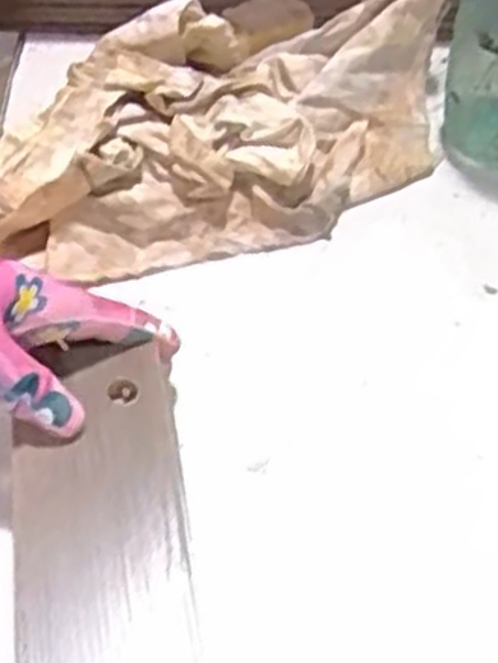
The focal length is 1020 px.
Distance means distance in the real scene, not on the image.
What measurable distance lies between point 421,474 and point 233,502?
0.301ft

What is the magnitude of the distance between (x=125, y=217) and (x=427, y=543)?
0.250 metres

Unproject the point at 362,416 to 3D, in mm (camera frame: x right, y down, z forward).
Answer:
(57, 43, 522)

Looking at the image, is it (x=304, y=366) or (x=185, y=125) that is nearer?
(x=304, y=366)

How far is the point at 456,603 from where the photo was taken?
46.0cm

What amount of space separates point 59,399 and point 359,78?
31.5cm

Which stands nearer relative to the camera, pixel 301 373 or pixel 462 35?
pixel 301 373

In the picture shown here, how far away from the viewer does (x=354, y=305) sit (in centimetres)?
56.9

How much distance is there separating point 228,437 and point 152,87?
23.2cm

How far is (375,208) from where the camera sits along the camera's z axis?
61.8 centimetres

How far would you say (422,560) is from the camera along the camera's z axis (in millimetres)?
475

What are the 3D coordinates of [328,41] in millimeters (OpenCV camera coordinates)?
(52, -190, 666)

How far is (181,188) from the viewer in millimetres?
609

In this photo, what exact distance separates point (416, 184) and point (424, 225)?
3.5 cm

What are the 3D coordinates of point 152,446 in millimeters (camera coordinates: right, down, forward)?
(-43, 51, 456)

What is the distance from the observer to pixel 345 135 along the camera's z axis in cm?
63.0

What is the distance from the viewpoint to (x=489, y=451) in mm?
505

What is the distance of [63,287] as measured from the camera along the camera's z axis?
1.533 feet

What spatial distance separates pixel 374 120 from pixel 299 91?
2.05 inches

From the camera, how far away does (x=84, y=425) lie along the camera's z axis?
459mm

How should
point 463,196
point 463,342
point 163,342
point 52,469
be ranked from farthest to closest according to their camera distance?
1. point 463,196
2. point 463,342
3. point 163,342
4. point 52,469

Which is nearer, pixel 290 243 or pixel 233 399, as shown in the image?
pixel 233 399

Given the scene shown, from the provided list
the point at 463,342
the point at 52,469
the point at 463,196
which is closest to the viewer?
the point at 52,469
